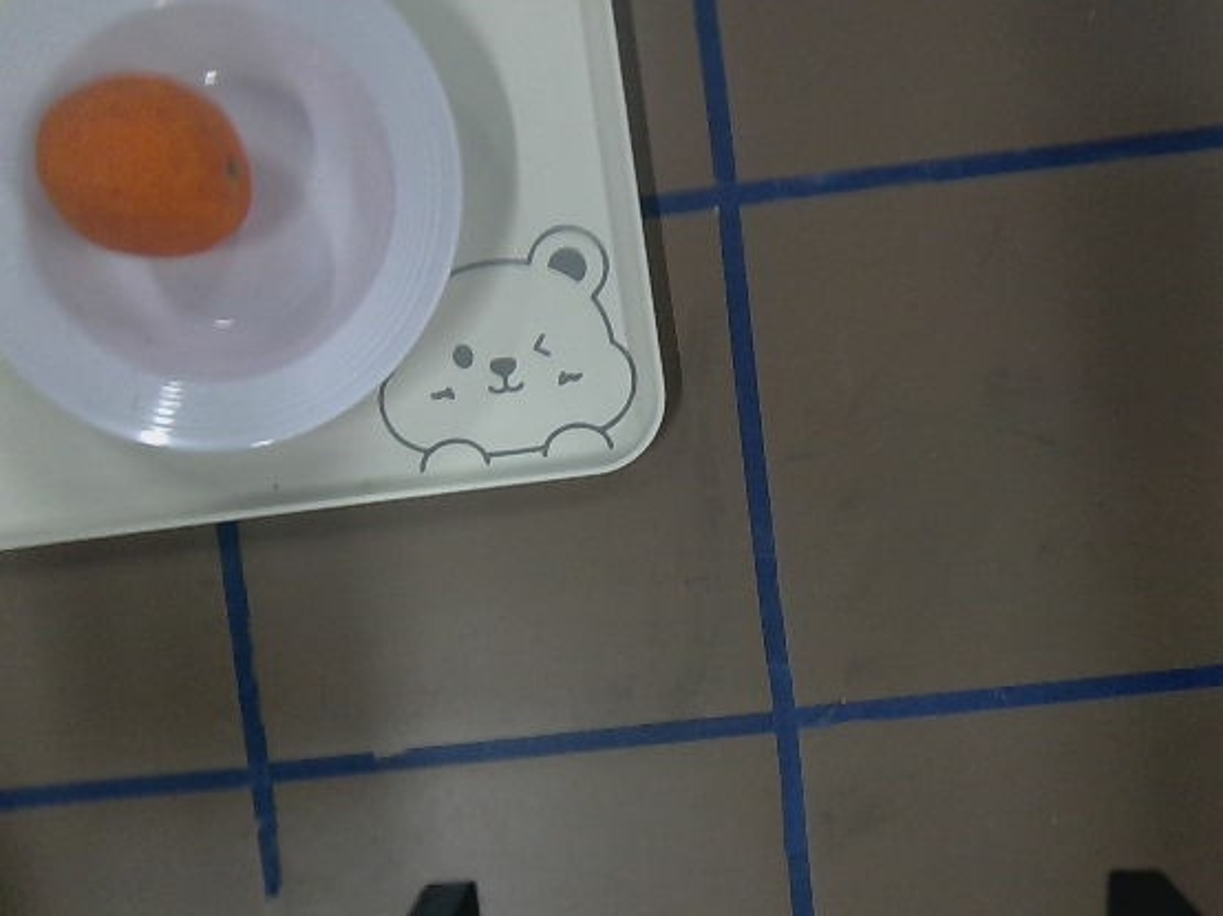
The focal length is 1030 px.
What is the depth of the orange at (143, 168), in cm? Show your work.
Actual size ≈ 6.9 cm
Endpoints: (143, 76), (143, 254)
Apparent size = 254 − 76 = 178 px
Depth = focal length × actual size / apparent size = 1030 × 6.9 / 178 = 39.9 cm
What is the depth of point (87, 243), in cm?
45.2
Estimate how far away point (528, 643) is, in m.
0.472
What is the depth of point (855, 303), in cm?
46.1
